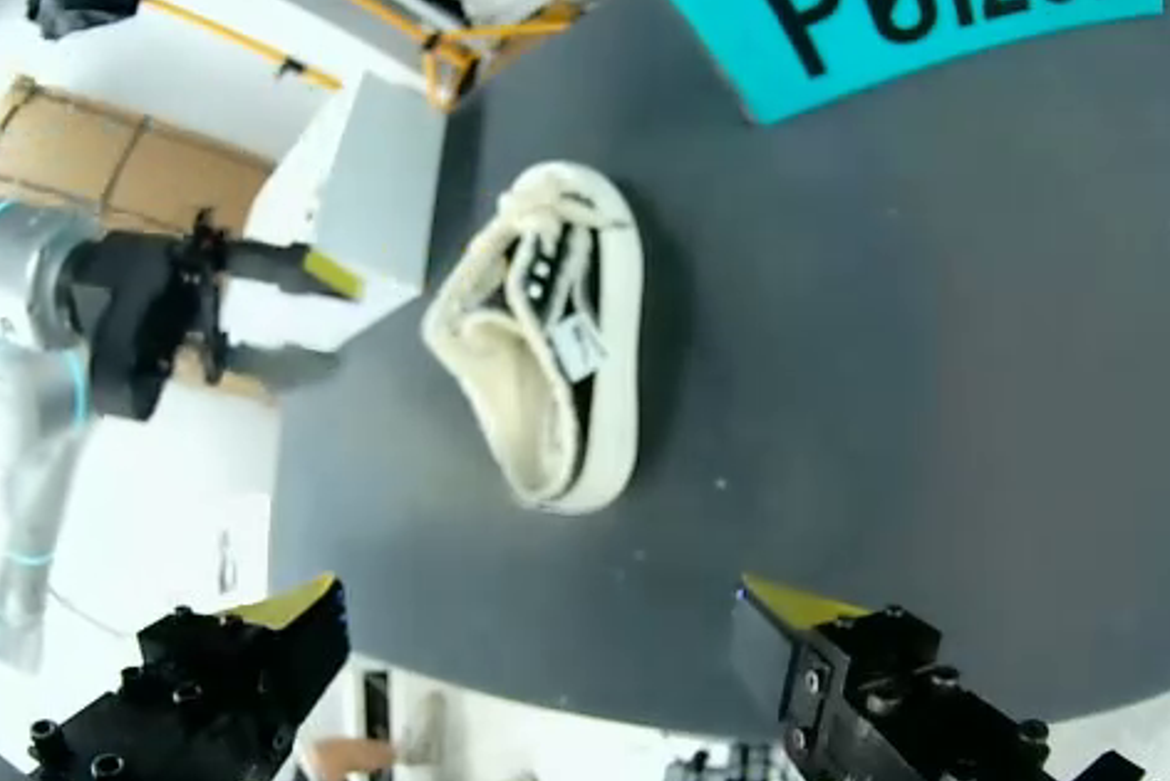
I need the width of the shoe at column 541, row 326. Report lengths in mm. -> 140 mm
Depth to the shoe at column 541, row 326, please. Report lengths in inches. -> 11.5 in
